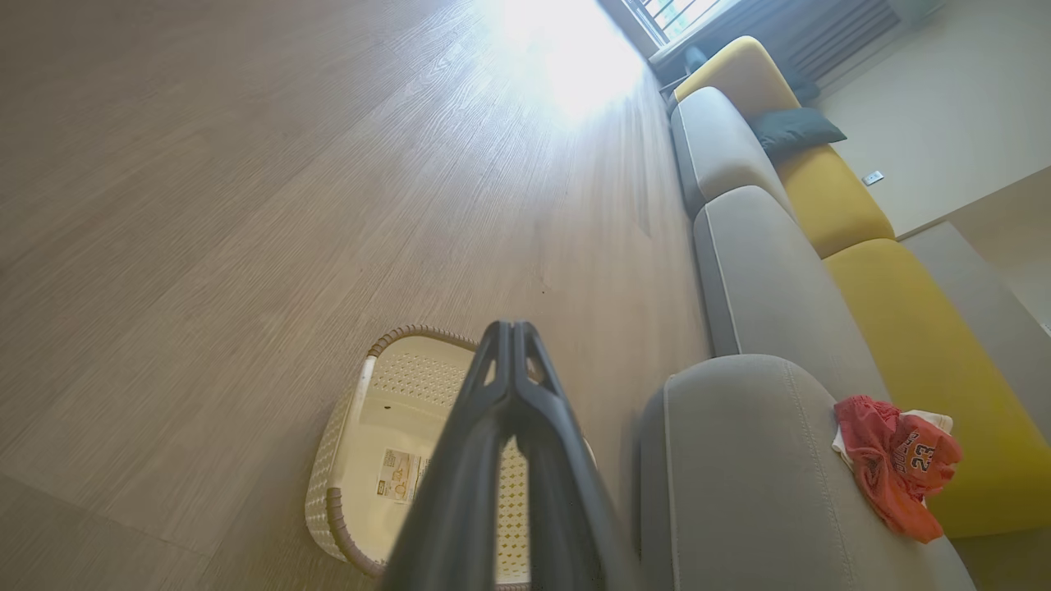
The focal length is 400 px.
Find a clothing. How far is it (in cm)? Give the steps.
Position in the image: (903, 452)
Edges: (877, 514), (903, 413)
Size in pixels = √((903 - 877)² + (514 - 413)²) = 104 px
Physical size ≈ 14.5 cm
Distance = focal length × physical size / size in pixels = 400 × 14.5 / 104 = 55.8 cm
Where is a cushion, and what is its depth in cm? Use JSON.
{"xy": [943, 378], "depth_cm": 126.0}
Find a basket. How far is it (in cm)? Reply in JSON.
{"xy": [388, 415], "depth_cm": 51.4}
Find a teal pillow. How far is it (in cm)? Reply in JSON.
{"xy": [793, 130], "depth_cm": 232.1}
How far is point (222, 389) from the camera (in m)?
0.421
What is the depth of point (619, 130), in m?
1.816
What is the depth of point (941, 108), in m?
2.193
